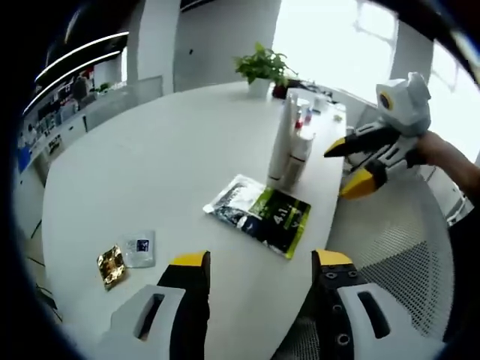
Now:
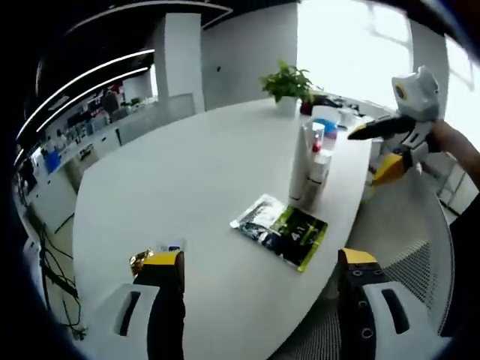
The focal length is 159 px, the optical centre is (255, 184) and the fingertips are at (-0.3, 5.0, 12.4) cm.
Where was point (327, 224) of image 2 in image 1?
[310, 206]
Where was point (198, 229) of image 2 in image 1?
[168, 218]
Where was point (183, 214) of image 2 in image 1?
[151, 202]
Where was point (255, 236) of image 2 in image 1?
[233, 221]
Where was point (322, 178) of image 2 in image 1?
[305, 156]
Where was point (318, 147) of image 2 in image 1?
[300, 123]
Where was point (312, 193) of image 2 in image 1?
[293, 173]
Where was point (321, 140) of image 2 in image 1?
[303, 116]
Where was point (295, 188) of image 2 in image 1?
[275, 167]
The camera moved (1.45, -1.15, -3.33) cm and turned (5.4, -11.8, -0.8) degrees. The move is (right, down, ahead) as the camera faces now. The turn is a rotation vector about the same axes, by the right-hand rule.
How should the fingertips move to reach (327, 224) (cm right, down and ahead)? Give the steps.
In image 1: (310, 206)
Lens distortion: too large to triangulate
Depth: about 29.0 cm
Right of the camera: about 14.4 cm
Down from the camera: about 8.1 cm
From the fingertips = (right, down, depth) - fingertips = (14.4, 8.1, 29.0) - (-0.3, 5.0, 12.4) = (14.7, 3.1, 16.6) cm
Would the fingertips close on that exact spot? no
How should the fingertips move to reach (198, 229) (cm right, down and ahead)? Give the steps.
In image 1: (168, 218)
Lens distortion: too large to triangulate
Depth: about 29.2 cm
Right of the camera: about -11.3 cm
Down from the camera: about 9.1 cm
From the fingertips = (right, down, depth) - fingertips = (-11.3, 9.1, 29.2) - (-0.3, 5.0, 12.4) = (-11.0, 4.1, 16.8) cm
Would the fingertips close on that exact spot? no
